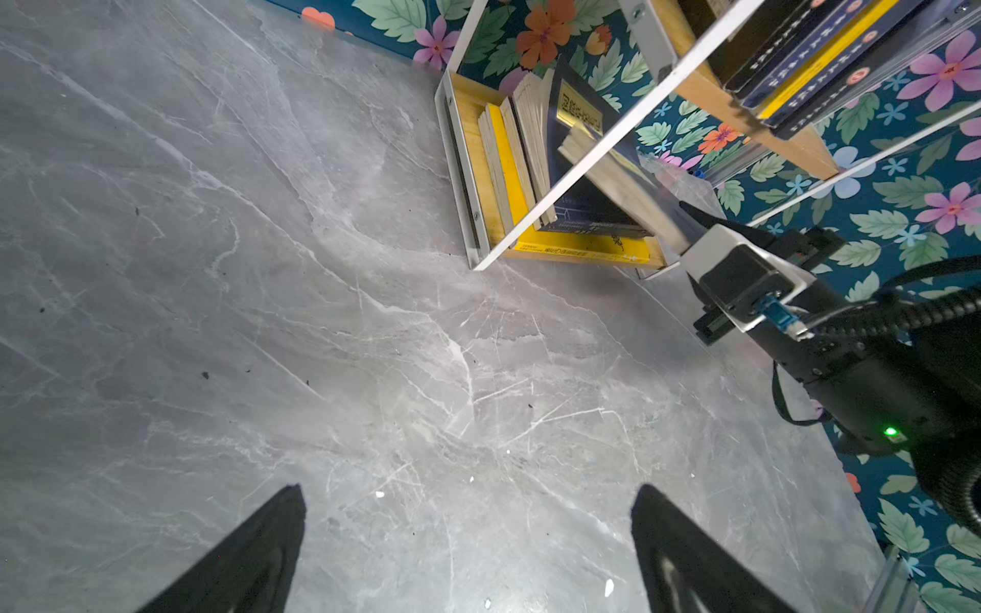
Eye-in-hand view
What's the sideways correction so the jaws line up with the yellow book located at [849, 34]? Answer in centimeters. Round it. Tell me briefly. Should be 19 cm right.
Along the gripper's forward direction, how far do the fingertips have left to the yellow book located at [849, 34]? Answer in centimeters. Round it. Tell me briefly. Looks like 14 cm.
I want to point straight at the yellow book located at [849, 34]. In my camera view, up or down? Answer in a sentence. Head up to aim at the yellow book located at [849, 34].
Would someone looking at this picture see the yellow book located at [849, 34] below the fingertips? No.
